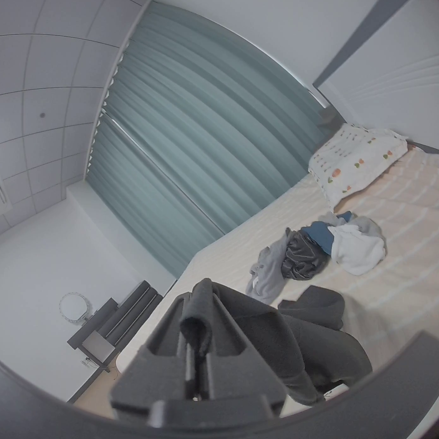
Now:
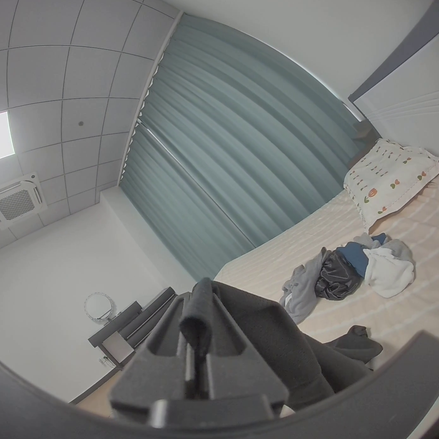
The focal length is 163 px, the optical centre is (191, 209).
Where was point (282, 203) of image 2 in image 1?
[249, 190]
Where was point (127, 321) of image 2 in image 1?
[104, 319]
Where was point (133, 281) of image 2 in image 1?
[106, 277]
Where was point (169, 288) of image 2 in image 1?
[144, 282]
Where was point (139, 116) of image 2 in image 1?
[103, 106]
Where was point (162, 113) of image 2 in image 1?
[127, 102]
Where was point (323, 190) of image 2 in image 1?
[289, 176]
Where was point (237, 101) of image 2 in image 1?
[202, 88]
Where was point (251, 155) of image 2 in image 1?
[217, 142]
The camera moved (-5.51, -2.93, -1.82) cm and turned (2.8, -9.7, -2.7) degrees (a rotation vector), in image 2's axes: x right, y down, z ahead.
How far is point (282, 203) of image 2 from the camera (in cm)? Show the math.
Match in image 1: (249, 190)
Lens distortion: too large to triangulate
Depth by eye ≈ 157.1 cm
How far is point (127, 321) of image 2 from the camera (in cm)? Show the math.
Match in image 1: (104, 319)
Lens distortion: too large to triangulate
Depth by eye ≈ 218.1 cm
